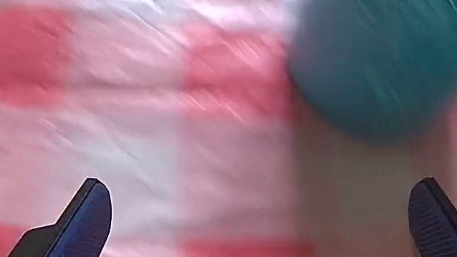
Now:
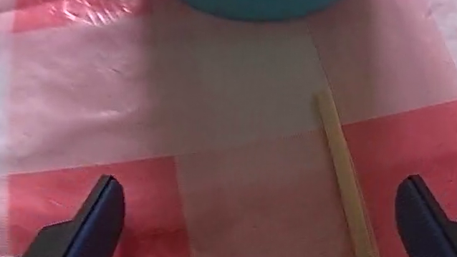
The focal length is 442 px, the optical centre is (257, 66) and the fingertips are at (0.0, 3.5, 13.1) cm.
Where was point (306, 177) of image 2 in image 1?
out of view
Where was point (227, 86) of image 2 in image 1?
[351, 188]
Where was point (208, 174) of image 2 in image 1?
[336, 254]
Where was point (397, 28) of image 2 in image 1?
out of view
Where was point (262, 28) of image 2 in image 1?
[375, 145]
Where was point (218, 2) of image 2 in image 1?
[350, 121]
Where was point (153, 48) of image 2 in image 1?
[299, 150]
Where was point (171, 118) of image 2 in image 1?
[312, 209]
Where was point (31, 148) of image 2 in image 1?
[202, 219]
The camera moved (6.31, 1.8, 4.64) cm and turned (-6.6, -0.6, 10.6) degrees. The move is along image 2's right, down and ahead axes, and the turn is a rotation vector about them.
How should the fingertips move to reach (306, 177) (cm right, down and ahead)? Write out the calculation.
Same point in image 1: out of view, so can't triangulate
Estimated depth ≈ 13.7 cm
Right of the camera = (x − centre x) × depth / focal length = (306 − 257) × 13.7 / 442 = 1.5 cm
Down from the camera = (y − centre y) × depth / focal length = (177 − 66) × 13.7 / 442 = 3.4 cm
Offset = (right, down, depth) − fingertips = (1.5, 3.4, 13.7) − (0.0, 3.5, 13.1) = (1.5, -0.1, 0.6) cm
Between the fingers? maybe
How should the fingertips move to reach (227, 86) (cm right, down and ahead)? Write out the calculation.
Same point in image 1: (351, 188)
Lens distortion: small
With the camera's turn undone = (351, 188) rotated by (6.6, 0.6, -10.6) degrees = (369, 116)
Shift in x = 369 − 227 = 142 px
Pixels from centre = 369 − 257 = 112 px
Depth = (focal length × move right − pixels from centre × move ahead) / shift = (442 × 6.31 − 112 × 4.64) / 142 = (2789.02 − 519.68) / 142 = 2269.34 / 142 = 16.0 cm
Right of the camera = (x − centre x) × depth / focal length = (227 − 257) × 16.0 / 442 = -1.1 cm
Down from the camera = (y − centre y) × depth / focal length = (86 − 66) × 16.0 / 442 = 0.7 cm
Offset = (right, down, depth) − fingertips = (-1.1, 0.7, 16.0) − (0.0, 3.5, 13.1) = (-1.1, -2.8, 2.9) cm
Between the fingers? no
